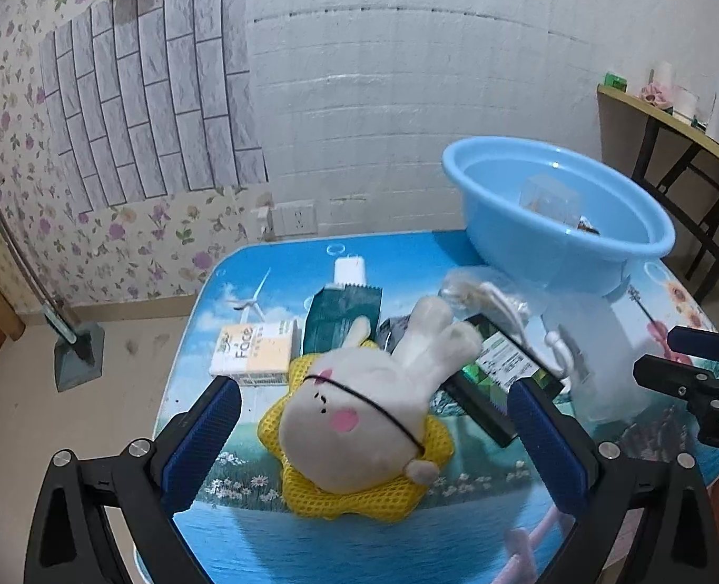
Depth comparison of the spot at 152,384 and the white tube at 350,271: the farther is the spot at 152,384.
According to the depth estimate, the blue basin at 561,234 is 0.183 meters from the camera.
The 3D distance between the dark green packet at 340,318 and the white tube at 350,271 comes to 0.045 meters.
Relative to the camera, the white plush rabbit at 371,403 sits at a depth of 0.137 meters.
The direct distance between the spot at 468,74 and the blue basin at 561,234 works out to 0.610 meters.
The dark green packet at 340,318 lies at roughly 0.222 meters from the camera.
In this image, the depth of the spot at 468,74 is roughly 0.578 meters.
